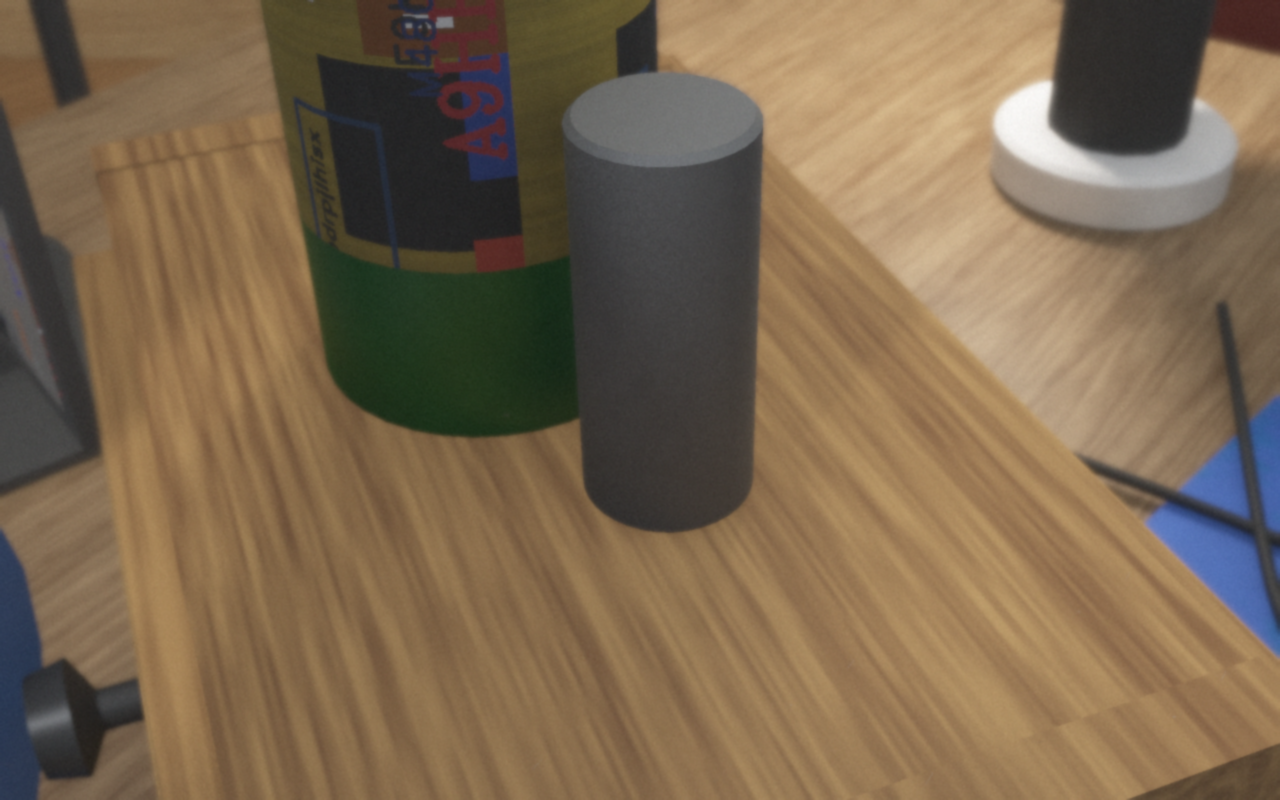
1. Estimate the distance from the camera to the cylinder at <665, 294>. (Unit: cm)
24.9 cm
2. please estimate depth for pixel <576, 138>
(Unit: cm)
24.1 cm
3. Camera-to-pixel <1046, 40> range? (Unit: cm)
106.7 cm
